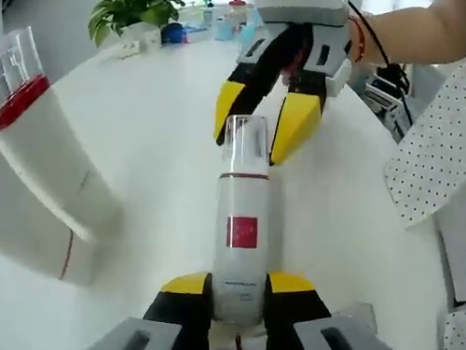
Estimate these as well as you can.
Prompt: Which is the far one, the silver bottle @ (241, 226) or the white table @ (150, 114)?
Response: white table

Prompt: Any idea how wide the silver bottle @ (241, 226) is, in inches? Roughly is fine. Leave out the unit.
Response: 1

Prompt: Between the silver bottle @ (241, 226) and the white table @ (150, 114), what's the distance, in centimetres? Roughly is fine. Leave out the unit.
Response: 22

